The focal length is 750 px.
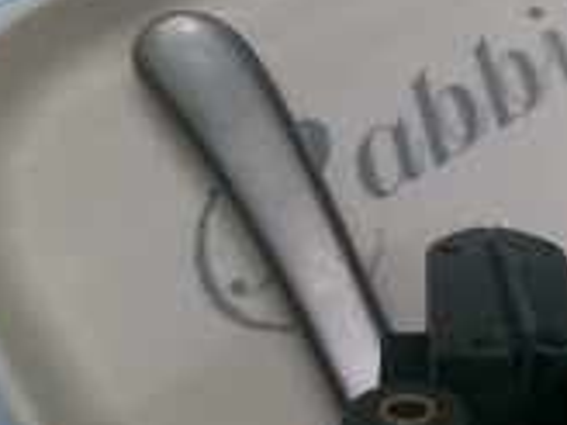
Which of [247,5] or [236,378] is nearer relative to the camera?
[236,378]

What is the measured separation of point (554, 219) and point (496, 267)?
3.3 centimetres

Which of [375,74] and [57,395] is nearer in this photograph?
[57,395]

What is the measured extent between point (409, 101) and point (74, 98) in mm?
56

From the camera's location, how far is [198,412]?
10.7 centimetres

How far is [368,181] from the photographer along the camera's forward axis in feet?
0.40

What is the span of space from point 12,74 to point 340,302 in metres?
0.06

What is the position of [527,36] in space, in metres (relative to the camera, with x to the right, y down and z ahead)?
(0.044, -0.032, 0.134)

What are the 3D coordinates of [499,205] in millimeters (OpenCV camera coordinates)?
(35, -1, 119)

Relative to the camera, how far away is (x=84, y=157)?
129 millimetres

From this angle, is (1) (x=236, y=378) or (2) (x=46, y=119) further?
(2) (x=46, y=119)

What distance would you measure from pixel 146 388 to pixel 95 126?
4.6 cm

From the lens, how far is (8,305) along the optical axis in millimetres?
114

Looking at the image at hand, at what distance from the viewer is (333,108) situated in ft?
0.43

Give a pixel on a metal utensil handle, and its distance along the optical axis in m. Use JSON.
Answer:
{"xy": [254, 171], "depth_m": 0.123}

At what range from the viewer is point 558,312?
79 mm

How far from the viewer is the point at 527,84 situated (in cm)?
12.9

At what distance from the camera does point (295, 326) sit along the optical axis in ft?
0.37
